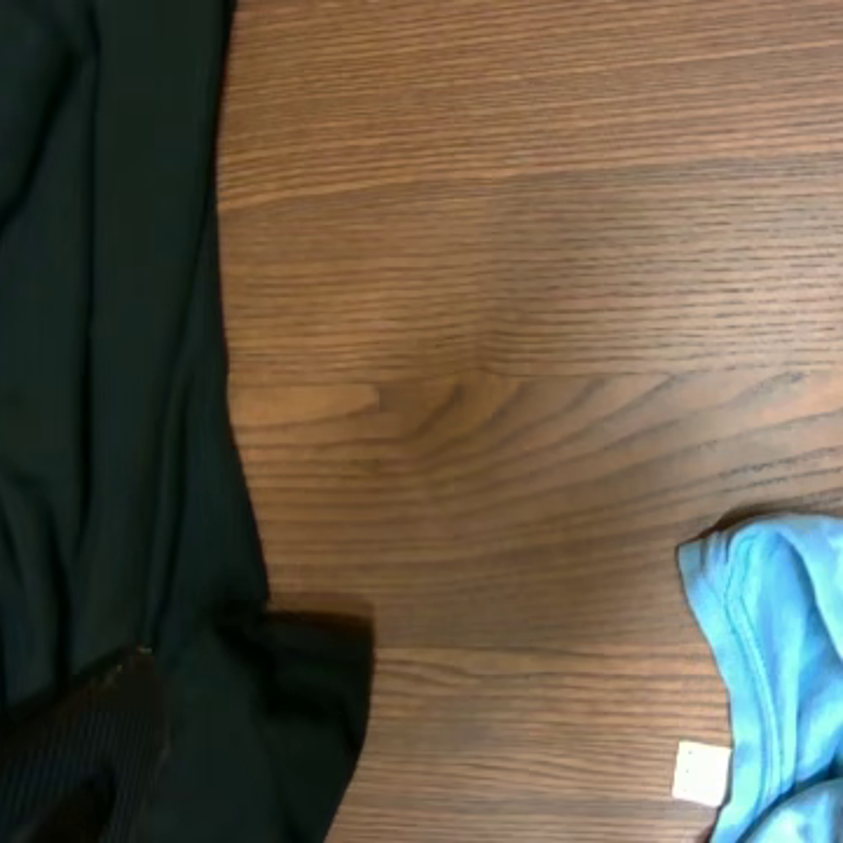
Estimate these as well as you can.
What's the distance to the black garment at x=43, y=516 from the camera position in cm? ~35.3 centimeters
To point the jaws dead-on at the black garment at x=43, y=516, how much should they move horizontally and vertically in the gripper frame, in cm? Left: 22.8 centimeters; down: 12.2 centimeters
